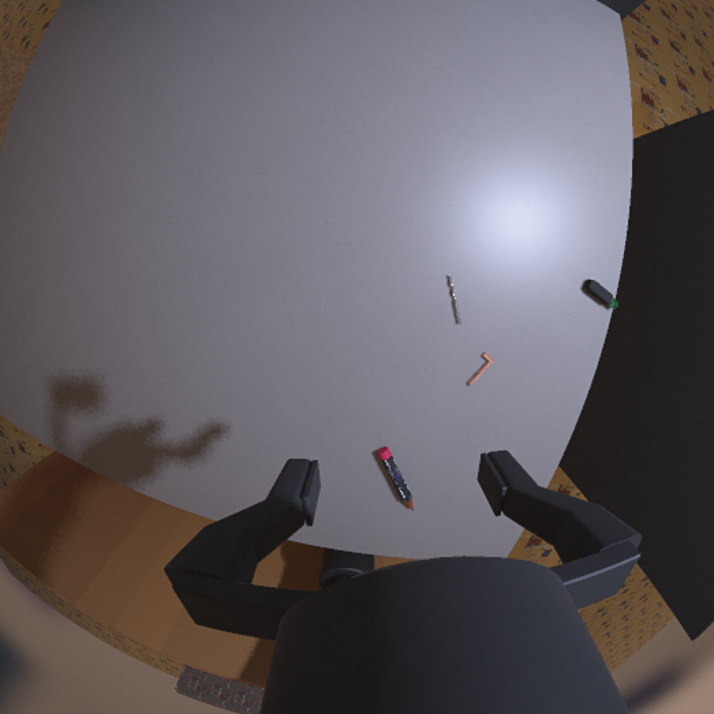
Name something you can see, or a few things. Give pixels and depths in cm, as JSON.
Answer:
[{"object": "marker", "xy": [395, 475], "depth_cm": 38.4}, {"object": "hex key", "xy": [486, 365], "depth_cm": 35.3}, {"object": "plug", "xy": [601, 294], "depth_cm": 31.5}]

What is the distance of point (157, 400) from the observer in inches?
15.26

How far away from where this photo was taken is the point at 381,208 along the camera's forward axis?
0.318 meters

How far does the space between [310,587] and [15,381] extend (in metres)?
0.718

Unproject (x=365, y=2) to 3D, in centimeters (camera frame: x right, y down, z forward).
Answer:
(0.7, -44.0, 24.0)

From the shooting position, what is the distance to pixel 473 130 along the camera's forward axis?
11.34 inches

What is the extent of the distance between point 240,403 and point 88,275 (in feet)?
0.955

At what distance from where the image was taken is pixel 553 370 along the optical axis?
0.357 metres

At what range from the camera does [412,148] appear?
11.74 inches

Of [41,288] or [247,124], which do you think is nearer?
[247,124]

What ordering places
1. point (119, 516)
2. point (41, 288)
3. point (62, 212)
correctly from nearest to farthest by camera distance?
point (62, 212) → point (41, 288) → point (119, 516)

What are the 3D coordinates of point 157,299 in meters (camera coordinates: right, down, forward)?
(-0.245, -0.069, 0.351)

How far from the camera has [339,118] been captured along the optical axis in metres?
0.291

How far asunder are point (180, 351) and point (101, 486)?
23.24 inches

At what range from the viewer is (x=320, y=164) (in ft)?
1.007

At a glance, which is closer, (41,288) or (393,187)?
(393,187)

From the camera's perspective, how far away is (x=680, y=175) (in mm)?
408

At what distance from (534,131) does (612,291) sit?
0.719 ft
